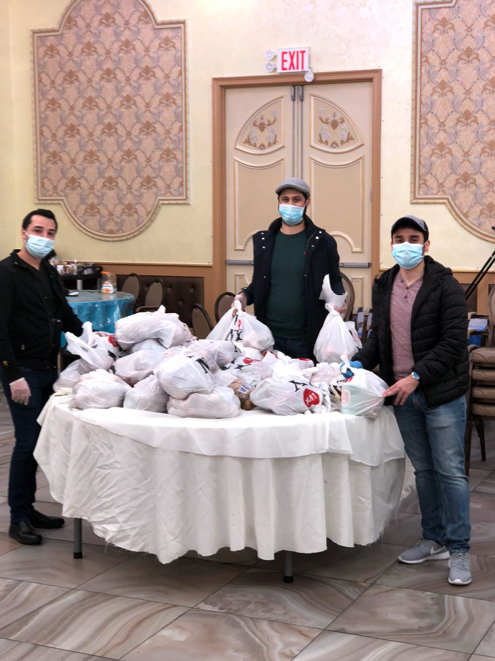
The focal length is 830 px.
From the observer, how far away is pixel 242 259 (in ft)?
25.3

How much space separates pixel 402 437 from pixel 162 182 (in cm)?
513

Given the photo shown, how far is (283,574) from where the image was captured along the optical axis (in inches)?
124

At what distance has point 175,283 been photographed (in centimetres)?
787

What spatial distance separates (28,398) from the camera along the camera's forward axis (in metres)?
3.31

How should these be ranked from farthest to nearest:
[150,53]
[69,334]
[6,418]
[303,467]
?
[150,53]
[6,418]
[69,334]
[303,467]

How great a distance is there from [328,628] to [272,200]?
5.34 meters

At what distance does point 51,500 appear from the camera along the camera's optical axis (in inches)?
160

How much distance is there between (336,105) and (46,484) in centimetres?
437

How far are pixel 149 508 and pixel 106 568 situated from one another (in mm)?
458

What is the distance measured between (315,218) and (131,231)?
182cm

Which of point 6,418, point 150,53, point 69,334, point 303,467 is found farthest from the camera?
point 150,53

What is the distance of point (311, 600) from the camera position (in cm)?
291

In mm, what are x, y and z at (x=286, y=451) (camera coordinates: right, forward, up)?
(131, 2812, -408)

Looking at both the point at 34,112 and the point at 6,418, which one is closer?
the point at 6,418

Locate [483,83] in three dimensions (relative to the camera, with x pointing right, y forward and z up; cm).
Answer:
(190, 668, 198)

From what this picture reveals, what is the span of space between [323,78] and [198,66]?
1179 millimetres

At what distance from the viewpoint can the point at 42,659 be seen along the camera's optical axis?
2495 mm

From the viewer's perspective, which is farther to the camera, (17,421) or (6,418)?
(6,418)

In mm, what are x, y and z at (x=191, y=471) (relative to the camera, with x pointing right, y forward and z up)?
(-191, 2850, -481)

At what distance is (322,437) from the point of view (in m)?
2.86

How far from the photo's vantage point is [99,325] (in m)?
6.26

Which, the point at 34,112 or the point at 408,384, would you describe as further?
the point at 34,112
